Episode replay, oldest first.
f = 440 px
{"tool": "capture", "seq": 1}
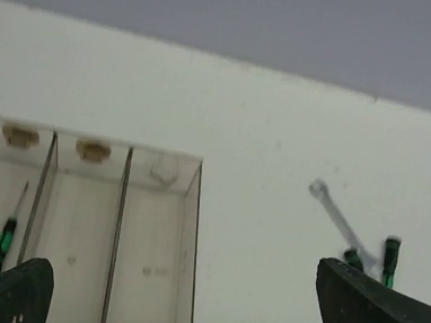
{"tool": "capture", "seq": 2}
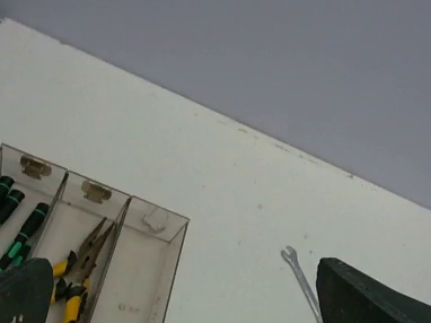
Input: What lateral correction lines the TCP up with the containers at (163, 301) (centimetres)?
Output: 3.8 cm left
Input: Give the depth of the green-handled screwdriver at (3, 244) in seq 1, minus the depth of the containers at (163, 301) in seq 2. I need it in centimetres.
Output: -8.7 cm
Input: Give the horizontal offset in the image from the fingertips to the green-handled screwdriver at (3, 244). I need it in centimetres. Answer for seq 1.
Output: 18.6 cm left
